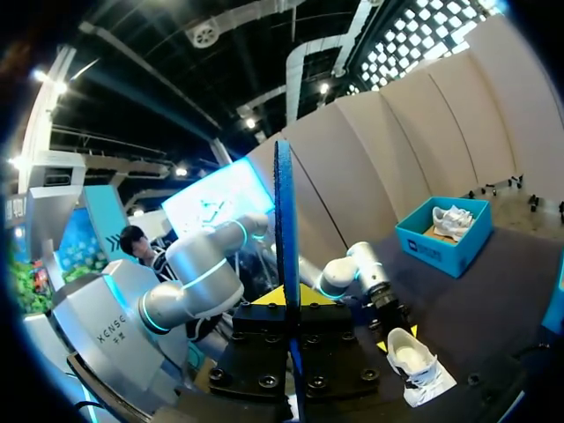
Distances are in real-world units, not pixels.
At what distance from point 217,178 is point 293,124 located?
987 mm

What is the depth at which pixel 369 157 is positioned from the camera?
1.74 m

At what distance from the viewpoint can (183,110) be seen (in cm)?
377.2

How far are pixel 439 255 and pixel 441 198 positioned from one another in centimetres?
36.1

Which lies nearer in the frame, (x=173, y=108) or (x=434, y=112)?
(x=434, y=112)

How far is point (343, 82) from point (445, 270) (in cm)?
632.0

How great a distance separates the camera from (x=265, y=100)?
193.32 inches

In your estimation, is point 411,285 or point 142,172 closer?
point 411,285

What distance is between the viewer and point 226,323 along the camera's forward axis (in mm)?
1057

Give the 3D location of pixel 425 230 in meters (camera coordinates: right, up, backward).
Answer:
(0.670, -0.069, -0.780)

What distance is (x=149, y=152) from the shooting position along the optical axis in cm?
401.6

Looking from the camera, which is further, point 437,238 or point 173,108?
point 173,108

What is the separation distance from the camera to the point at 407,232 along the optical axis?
66.5 cm

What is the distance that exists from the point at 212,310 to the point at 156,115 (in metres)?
5.23

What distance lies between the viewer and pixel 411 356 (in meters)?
0.29

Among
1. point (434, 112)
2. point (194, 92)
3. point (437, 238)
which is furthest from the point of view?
point (194, 92)

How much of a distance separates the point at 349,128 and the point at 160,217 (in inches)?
140.01

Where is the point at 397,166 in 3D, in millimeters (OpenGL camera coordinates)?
(1167, 579, -1829)

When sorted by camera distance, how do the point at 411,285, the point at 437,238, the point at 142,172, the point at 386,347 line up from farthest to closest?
the point at 142,172 > the point at 437,238 > the point at 411,285 > the point at 386,347

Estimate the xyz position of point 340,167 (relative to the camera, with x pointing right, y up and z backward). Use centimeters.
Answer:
(48.2, 51.3, -185.4)

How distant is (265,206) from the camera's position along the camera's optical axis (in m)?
1.93

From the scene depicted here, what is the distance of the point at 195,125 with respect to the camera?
4.51 meters

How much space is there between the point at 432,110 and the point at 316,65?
4.50 meters
